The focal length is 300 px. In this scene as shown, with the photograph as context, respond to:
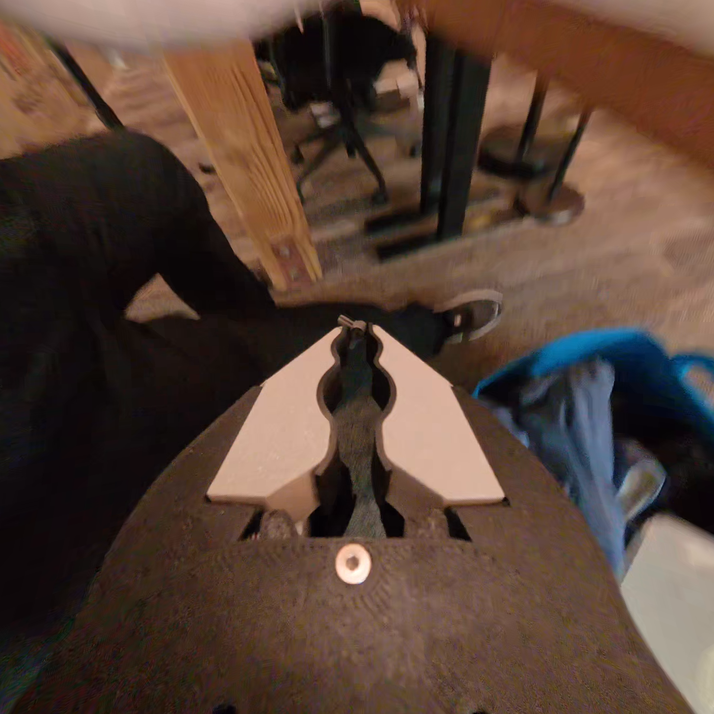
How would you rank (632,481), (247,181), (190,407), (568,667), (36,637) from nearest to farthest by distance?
1. (568,667)
2. (36,637)
3. (190,407)
4. (632,481)
5. (247,181)

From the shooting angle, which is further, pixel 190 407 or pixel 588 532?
pixel 190 407

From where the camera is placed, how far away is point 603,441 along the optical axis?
0.451 m

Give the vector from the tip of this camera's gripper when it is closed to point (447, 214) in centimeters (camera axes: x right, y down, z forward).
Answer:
(31.7, -48.3, 89.4)

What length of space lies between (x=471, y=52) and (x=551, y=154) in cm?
81.8

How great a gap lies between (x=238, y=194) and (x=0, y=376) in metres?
0.801

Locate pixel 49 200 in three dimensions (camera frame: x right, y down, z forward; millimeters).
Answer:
(-307, -156, 299)

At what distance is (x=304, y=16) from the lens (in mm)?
1080

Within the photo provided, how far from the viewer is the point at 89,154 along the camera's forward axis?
350 millimetres

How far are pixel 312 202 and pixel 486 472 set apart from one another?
1.552 meters

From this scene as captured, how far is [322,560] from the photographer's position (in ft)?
0.163

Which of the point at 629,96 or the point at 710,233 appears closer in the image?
the point at 629,96

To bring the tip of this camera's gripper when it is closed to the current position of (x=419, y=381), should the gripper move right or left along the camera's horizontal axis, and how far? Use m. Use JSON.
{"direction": "right", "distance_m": 0.020}

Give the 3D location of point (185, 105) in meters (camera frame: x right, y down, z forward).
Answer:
(-0.378, -0.552, 0.658)

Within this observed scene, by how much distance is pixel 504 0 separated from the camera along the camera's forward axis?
134 mm

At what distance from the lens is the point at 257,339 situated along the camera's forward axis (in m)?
0.320

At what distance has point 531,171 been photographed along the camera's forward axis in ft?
4.087

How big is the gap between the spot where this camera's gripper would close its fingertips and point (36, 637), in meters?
0.249

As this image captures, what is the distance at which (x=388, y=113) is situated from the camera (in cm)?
180.2

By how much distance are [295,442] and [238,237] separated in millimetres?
1482

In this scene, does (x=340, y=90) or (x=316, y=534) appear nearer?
(x=316, y=534)

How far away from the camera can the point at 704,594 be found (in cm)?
36.3

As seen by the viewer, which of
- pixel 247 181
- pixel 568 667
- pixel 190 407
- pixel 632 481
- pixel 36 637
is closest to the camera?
pixel 568 667

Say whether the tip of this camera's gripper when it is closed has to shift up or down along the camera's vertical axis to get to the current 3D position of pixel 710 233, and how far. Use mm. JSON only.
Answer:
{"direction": "up", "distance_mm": 400}

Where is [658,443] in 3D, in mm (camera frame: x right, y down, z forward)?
(554, 160, 551)

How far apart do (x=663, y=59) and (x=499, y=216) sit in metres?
1.263

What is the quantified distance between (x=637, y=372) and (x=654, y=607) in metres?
0.446
